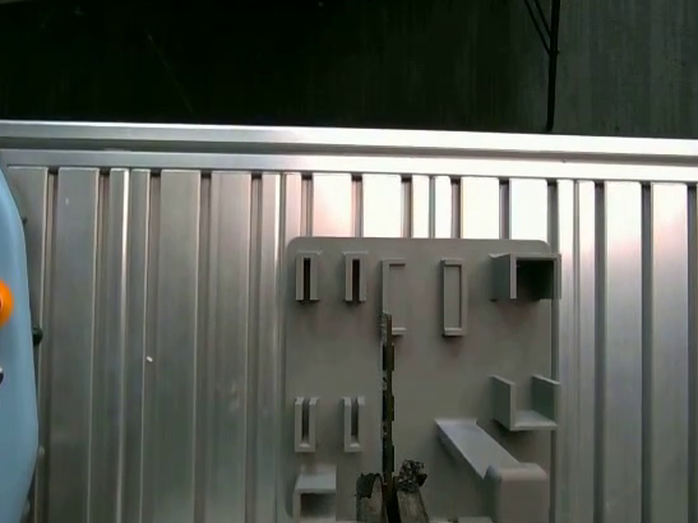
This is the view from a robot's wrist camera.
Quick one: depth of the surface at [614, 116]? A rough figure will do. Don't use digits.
one hundred twenty-seven centimetres
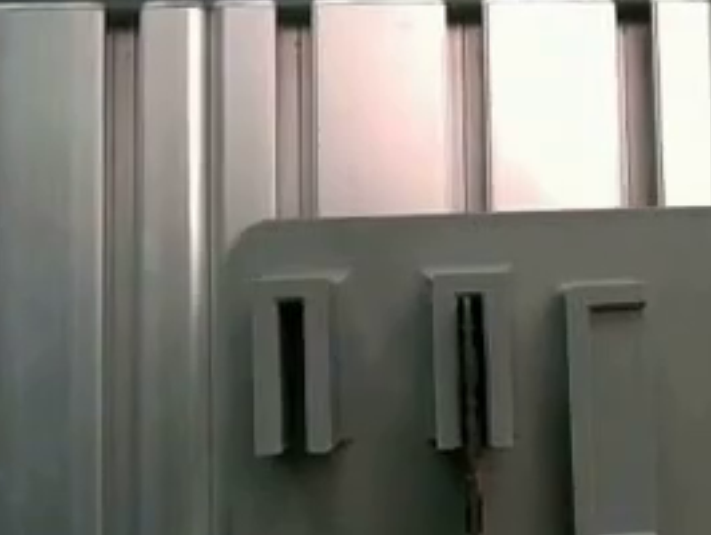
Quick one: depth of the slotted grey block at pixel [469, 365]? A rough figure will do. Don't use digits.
twenty-one centimetres
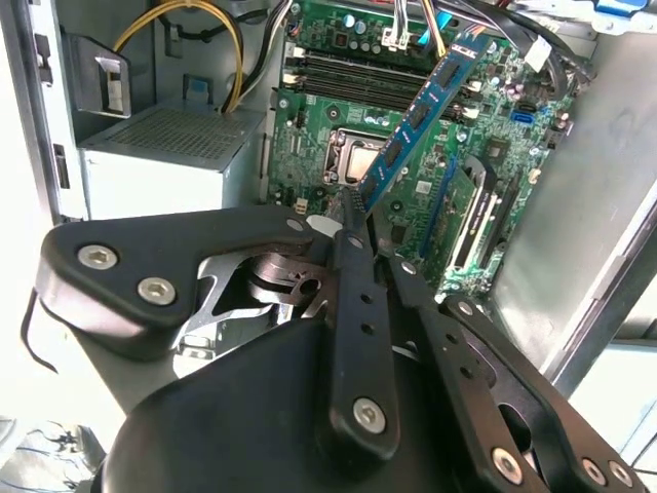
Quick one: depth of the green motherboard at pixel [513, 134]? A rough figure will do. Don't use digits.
thirty-five centimetres
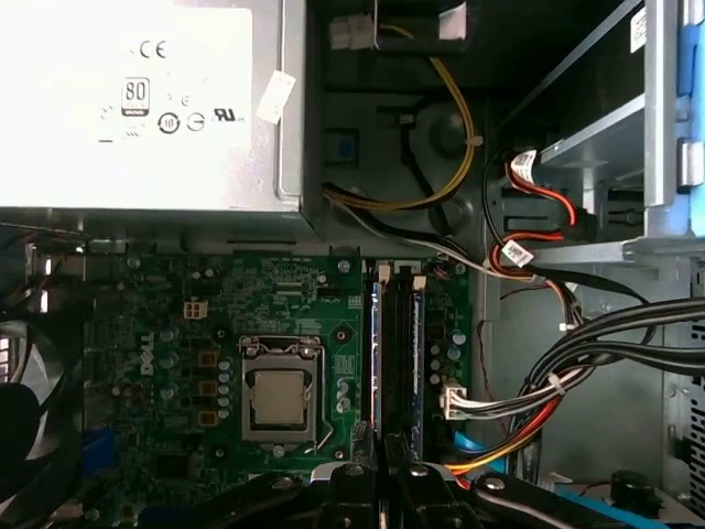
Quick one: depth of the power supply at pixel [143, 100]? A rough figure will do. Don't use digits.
thirteen centimetres
